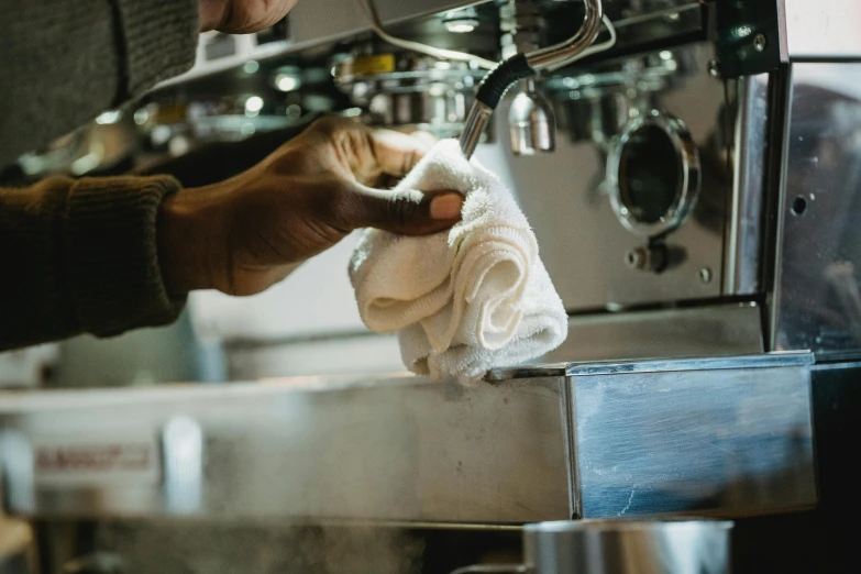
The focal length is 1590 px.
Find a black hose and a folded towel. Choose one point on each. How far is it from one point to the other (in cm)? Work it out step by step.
Black hose: at (503, 79), depth ≈ 100.7 cm
Folded towel: at (460, 278), depth ≈ 93.5 cm
Difference in the image plane ≈ 12.9 cm
Depth difference = 100.7 - 93.5 = 7.2 cm
Total distance = sqrt(difference in the image plane^2 + depth difference^2) = sqrt(12.9^2 + 7.2^2) = 14.8 cm
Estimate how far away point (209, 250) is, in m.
1.042
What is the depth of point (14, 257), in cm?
105.8
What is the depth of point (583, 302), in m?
1.135
